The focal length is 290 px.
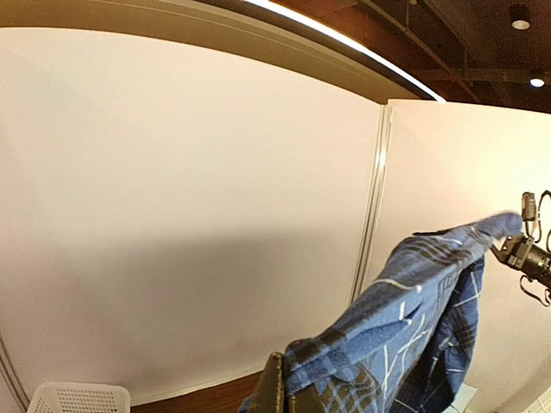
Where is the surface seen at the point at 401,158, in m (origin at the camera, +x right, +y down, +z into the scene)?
(0.419, -0.199, 0.950)

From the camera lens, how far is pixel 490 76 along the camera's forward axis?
245.2cm

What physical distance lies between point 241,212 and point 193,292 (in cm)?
24.6

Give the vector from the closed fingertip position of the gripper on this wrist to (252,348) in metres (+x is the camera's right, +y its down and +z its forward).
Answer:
(-0.098, 0.376, 0.773)

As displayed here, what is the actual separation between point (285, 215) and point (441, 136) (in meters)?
0.565

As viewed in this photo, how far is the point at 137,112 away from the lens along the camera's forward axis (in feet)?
1.736

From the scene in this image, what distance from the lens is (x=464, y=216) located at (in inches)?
30.37

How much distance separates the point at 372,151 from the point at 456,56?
9.101 feet

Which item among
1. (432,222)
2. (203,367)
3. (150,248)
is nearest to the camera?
(150,248)

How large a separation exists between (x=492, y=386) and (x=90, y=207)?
1.215 meters

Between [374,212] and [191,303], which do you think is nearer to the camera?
[191,303]

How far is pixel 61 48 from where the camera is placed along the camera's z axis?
0.393m

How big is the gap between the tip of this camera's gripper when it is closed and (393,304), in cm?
4.9

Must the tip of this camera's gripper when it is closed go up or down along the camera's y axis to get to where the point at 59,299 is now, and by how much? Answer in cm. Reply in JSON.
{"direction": "down", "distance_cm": 13.9}

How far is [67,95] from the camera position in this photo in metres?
0.431

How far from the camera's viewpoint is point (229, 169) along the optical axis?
69.0cm

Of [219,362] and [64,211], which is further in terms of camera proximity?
[219,362]

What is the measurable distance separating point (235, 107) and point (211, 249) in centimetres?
35.8

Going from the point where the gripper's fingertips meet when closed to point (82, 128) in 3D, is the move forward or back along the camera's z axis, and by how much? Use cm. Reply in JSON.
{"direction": "forward", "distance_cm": 37.6}

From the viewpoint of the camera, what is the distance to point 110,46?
452 millimetres

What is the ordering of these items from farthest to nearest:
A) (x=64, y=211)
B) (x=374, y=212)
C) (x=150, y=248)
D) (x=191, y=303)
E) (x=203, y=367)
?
(x=374, y=212), (x=203, y=367), (x=191, y=303), (x=150, y=248), (x=64, y=211)

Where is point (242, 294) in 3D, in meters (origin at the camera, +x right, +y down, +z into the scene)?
(-0.115, 0.226, 0.800)

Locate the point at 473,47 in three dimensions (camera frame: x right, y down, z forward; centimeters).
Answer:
(204.8, -180.3, 229.4)

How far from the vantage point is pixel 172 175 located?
2.004ft

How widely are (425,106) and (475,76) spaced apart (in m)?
2.761

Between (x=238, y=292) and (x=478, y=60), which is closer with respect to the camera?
(x=238, y=292)

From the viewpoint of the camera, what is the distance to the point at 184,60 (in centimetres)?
55.6
